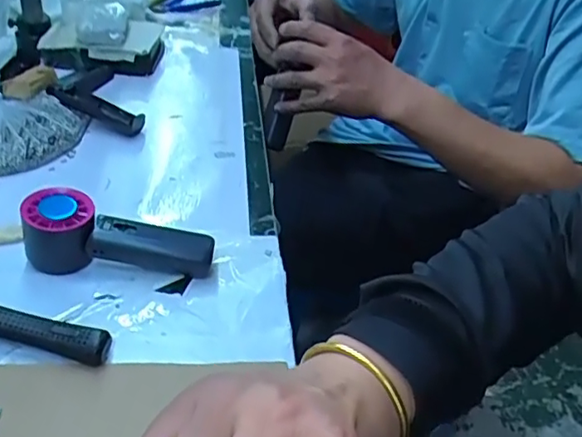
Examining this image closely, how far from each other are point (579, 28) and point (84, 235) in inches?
22.01

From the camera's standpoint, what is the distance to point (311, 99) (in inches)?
28.64

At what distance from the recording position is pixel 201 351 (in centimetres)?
44.7

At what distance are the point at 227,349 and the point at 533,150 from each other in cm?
44.8

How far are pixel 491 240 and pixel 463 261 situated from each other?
0.03 meters

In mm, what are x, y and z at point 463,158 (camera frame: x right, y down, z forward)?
(201, -70, 719)

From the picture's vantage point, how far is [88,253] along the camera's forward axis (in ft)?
1.61

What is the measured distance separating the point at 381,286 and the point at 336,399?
0.11 m

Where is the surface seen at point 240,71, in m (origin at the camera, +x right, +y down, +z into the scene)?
(-0.071, -0.207, 0.849)

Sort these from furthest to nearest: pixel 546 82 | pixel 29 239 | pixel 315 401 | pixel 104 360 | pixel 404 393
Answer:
pixel 546 82 → pixel 29 239 → pixel 104 360 → pixel 404 393 → pixel 315 401

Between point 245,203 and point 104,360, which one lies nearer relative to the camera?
point 104,360

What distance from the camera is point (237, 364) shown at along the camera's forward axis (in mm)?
441

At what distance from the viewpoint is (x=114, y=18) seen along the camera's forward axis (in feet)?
2.69

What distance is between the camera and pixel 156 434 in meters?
0.24

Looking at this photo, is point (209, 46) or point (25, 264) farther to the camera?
point (209, 46)

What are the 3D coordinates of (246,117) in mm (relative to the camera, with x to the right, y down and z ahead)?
(-57, -127, 759)

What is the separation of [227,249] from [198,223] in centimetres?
5.3

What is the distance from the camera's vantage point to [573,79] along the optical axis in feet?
2.24

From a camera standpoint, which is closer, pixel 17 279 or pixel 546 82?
pixel 17 279

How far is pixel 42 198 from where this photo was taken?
1.611 feet

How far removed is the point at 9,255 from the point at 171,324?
160 millimetres

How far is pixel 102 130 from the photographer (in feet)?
2.20

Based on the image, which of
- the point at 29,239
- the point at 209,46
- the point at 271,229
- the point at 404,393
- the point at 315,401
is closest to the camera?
the point at 315,401
